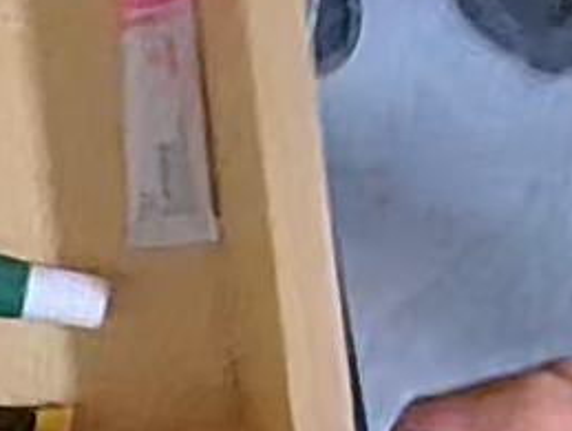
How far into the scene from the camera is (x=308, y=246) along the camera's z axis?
1.236ft

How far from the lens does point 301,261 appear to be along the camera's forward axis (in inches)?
14.84

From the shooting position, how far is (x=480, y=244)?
1.027 metres

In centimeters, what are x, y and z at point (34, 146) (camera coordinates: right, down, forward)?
(-8.1, -2.2, 43.7)

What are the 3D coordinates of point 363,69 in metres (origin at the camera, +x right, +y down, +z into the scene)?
(0.056, -0.107, 1.017)

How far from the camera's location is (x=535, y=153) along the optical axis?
3.393 feet

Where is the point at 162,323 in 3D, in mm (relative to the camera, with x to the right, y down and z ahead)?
(-40, 35, 443)

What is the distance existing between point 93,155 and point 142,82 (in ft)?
0.094

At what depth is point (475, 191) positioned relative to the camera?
1.027 meters

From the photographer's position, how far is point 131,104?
43.5 cm

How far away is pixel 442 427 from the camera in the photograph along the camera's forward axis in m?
0.432

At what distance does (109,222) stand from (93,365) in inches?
1.83

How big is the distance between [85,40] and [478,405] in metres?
0.168

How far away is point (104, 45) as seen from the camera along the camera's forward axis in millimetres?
437

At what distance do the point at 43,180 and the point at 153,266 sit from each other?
0.149 ft

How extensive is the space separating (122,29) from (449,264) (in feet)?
2.043

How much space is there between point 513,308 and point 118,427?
62.7 cm

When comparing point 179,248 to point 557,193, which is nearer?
point 179,248

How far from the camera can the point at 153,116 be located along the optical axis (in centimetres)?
43.6
